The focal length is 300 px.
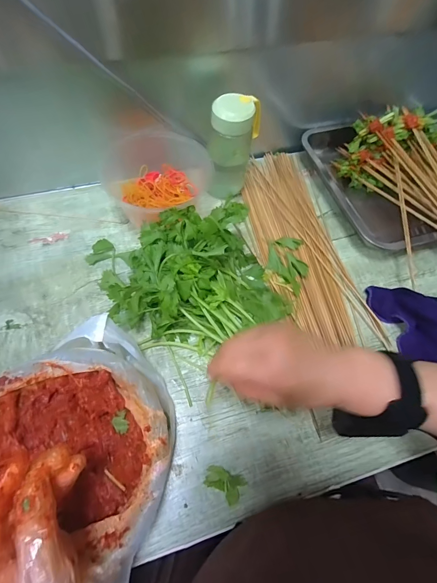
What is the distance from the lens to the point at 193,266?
413mm

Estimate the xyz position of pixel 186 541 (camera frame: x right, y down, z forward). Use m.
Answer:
(-0.036, 0.270, 0.337)

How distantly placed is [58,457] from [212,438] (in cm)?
18.6

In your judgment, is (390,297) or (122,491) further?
(390,297)

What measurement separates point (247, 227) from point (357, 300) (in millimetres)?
214

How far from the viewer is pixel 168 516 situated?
34.4cm

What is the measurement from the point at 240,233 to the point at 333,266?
6.45 inches

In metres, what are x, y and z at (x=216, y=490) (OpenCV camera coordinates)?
(-0.003, 0.228, 0.357)

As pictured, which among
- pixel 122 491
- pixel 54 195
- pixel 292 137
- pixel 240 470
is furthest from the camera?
pixel 292 137

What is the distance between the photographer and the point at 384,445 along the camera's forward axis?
0.40m

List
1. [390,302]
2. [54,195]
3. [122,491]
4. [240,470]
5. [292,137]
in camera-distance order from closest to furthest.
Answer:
1. [122,491]
2. [240,470]
3. [390,302]
4. [54,195]
5. [292,137]

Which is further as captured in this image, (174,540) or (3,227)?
(3,227)

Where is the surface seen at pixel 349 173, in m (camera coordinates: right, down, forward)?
(0.247, -0.225, 0.578)

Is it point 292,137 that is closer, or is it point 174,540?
point 174,540

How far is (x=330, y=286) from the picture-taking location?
492 millimetres

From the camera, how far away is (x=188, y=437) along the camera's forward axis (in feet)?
1.24

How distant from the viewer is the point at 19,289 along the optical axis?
0.43m

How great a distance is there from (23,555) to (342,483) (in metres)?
0.33

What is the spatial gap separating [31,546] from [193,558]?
21.4 centimetres

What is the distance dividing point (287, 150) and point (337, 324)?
0.39 m

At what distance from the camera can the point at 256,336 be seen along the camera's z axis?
288mm

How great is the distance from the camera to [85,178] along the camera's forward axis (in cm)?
54.8

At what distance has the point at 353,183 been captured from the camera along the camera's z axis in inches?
23.45
